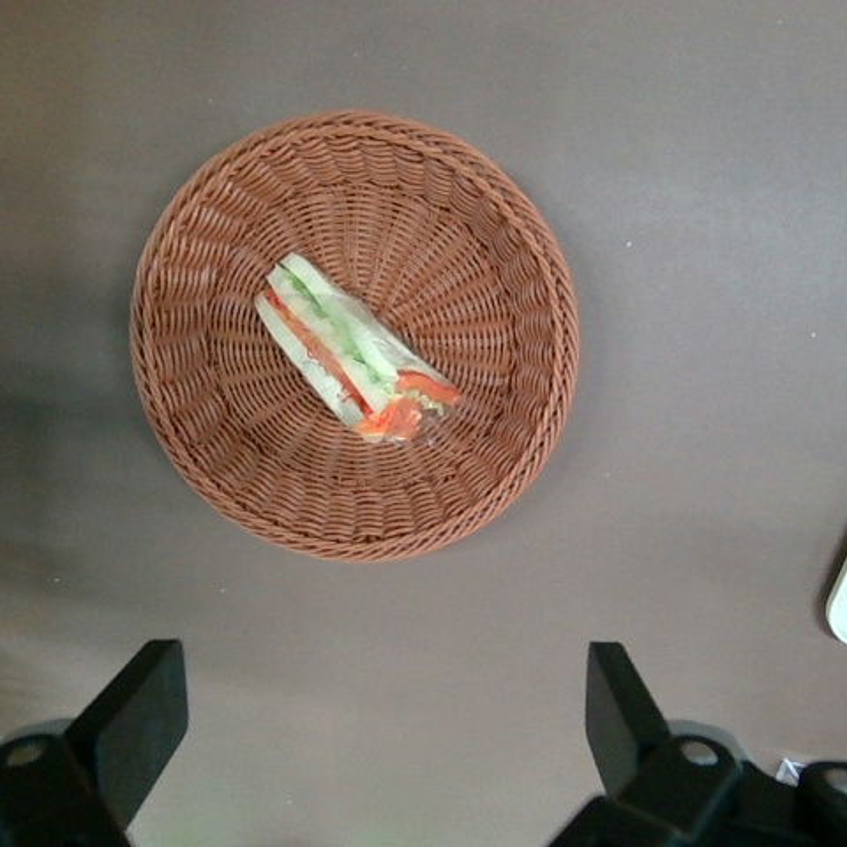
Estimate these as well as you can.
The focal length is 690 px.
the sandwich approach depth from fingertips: 25 centimeters
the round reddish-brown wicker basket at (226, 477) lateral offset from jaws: left by 14 centimeters
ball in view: NO
